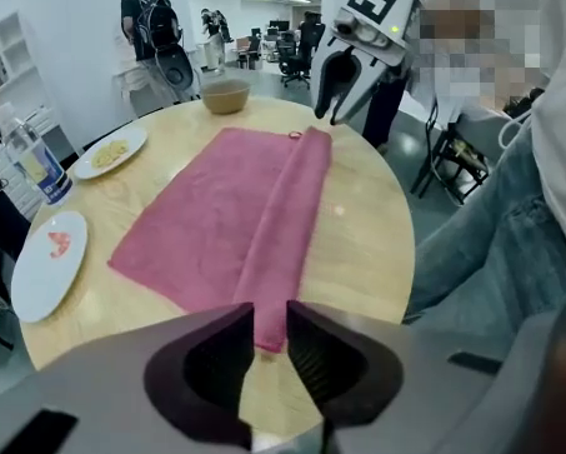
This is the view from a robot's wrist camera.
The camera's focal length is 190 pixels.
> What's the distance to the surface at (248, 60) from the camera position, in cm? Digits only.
342.8
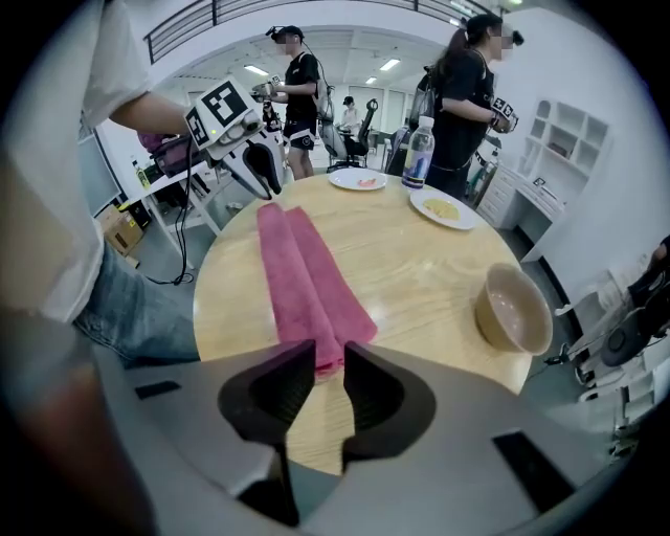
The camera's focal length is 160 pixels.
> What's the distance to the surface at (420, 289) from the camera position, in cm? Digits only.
18.4
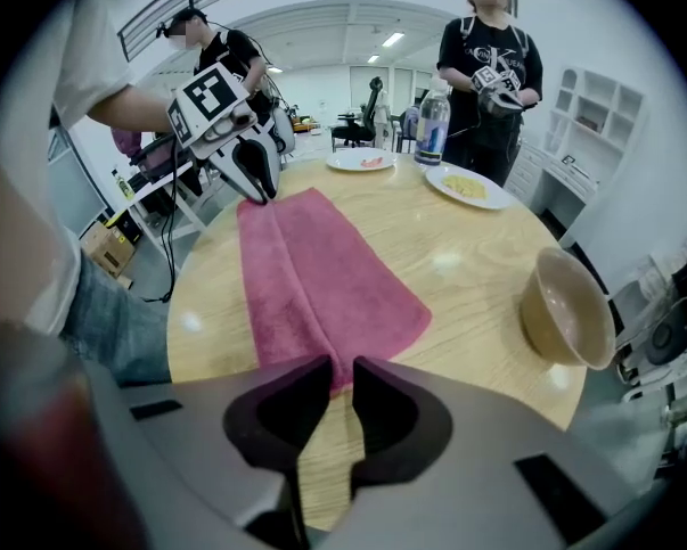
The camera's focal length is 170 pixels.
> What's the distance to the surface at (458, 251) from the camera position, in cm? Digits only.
17.1
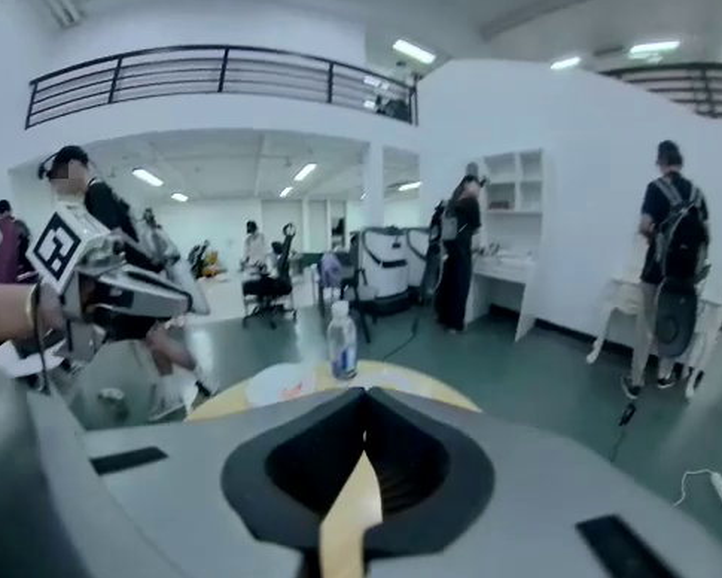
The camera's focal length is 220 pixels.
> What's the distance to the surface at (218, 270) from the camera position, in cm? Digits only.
463.1
